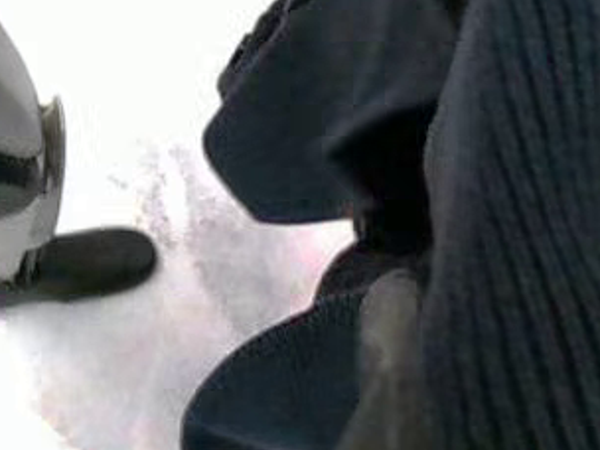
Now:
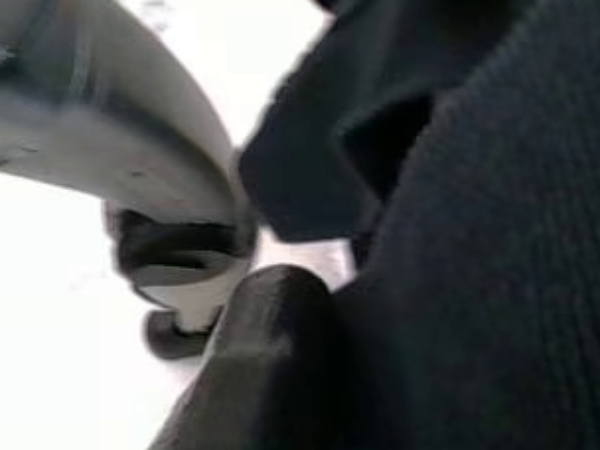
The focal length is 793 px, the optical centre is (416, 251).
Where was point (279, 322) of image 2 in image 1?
on the gripper
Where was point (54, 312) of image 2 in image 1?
out of view
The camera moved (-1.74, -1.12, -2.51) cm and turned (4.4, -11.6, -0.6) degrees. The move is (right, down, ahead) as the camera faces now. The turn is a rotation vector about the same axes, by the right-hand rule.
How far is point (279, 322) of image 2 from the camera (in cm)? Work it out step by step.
Match in image 1: it moves with the camera, so can't triangulate
Depth by eye ≈ 8.1 cm
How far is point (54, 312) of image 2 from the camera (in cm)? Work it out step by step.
Match in image 1: out of view, so can't triangulate
Depth by eye ≈ 77.2 cm
